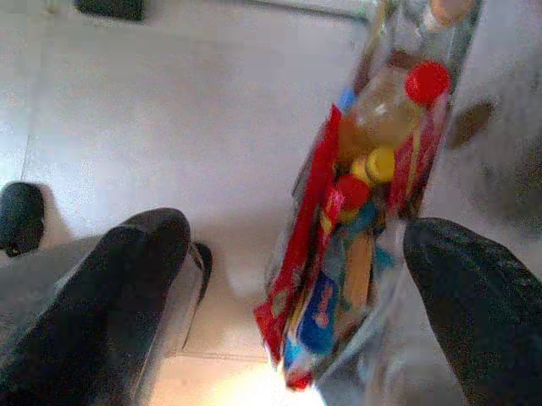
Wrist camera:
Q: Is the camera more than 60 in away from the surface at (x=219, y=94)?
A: no
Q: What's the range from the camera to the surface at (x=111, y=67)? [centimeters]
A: 61.9 cm
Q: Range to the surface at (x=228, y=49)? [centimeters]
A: 64.4 cm
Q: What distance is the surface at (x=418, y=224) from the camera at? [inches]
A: 3.8 in
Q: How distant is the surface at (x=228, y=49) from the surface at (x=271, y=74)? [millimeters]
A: 92 mm
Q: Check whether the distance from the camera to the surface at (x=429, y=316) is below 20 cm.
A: yes
